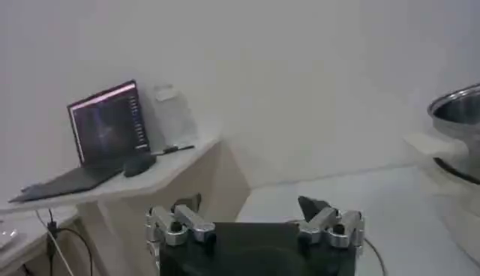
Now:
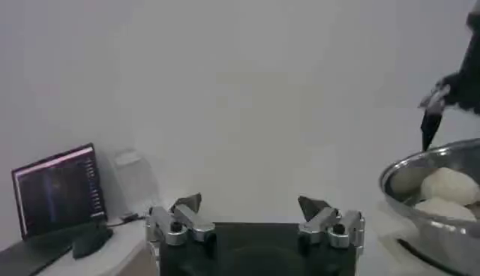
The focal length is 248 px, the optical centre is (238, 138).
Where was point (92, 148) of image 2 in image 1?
[134, 85]
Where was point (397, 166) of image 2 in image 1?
[453, 96]
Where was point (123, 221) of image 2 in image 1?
[164, 152]
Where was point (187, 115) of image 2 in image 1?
[224, 52]
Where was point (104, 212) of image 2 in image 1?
[147, 144]
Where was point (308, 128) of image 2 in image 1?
[352, 65]
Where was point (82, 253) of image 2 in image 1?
[132, 172]
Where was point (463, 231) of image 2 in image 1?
out of view
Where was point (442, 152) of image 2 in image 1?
out of view
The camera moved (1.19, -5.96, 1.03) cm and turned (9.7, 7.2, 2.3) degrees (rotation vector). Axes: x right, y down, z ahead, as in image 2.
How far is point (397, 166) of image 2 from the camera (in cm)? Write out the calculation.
In image 1: (453, 96)
Lens distortion: small
With the camera's turn undone = (453, 96) rotated by (-9.7, -7.2, -2.3) degrees = (400, 133)
Shift in y = 133 - 166 = -33 px
Pixels from centre = 133 - 138 = -5 px
Depth = (focal length · move down - pixels from centre · move ahead) / shift = (248 · (-5.96) - (-5) · 1.03) / (-33) = (-1478.08 - (-5.15)) / (-33) = -1472.93 / (-33) = 44.6 cm
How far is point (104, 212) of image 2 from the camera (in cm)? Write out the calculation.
In image 1: (147, 144)
Lens distortion: small
With the camera's turn undone = (147, 144) rotated by (-9.7, -7.2, -2.3) degrees = (109, 193)
Shift in y = 193 - 212 = -19 px
Pixels from centre = 193 - 138 = 55 px
Depth = (focal length · move down - pixels from centre · move ahead) / shift = (248 · (-5.96) - 55 · 1.03) / (-19) = (-1478.08 - 56.65) / (-19) = -1534.73 / (-19) = 80.8 cm
